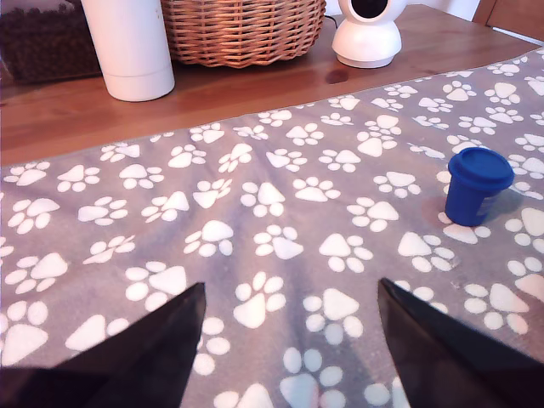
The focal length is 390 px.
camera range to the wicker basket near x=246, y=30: 42 centimeters.
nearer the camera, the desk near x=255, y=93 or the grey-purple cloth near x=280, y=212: The grey-purple cloth.
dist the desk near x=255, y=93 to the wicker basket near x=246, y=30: 7 centimeters.
